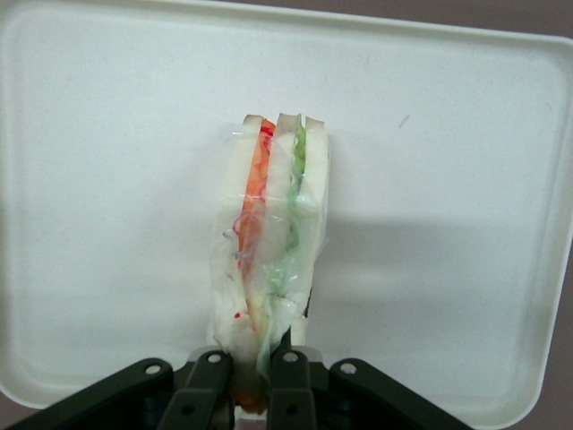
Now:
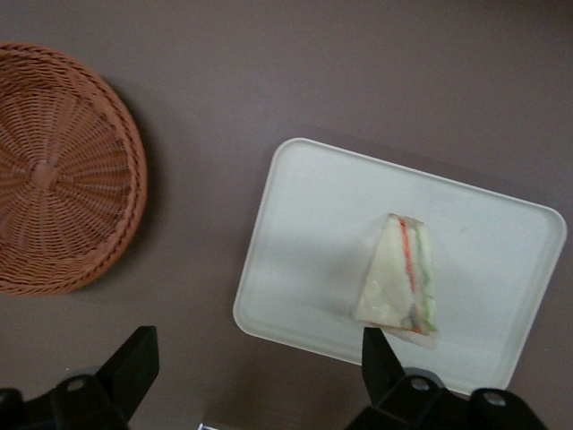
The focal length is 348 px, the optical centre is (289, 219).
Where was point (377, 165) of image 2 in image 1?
[203, 19]
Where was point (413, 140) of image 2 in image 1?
out of view
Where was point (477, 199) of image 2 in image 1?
[418, 53]
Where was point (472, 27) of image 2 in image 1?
out of view
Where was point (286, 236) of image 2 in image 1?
[61, 200]
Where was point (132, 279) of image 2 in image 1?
out of view
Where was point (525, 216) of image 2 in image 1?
[518, 70]
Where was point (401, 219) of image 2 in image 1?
[267, 122]
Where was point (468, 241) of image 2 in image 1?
[417, 142]
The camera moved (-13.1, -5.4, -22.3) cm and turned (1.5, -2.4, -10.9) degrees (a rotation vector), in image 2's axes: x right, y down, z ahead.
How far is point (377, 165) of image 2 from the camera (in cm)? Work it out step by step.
Match in image 1: (203, 19)
Lens distortion: small
With the camera's turn undone = (203, 19) rotated by (-1.5, 2.4, 10.9) degrees = (257, 21)
Disparity in y = 21 - 165 = -144 px
Pixels from centre = 21 - 219 = -198 px
Depth = (focal length * move down - pixels from centre * move ahead) / disparity = (348 * (-5.4) - (-198) * (-22.3)) / (-144) = (-1879.2 - 4415.4) / (-144) = -6294.6 / (-144) = 43.7 cm
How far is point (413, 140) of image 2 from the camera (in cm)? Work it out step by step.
Match in image 1: out of view, so can't triangulate
Depth: about 43.3 cm
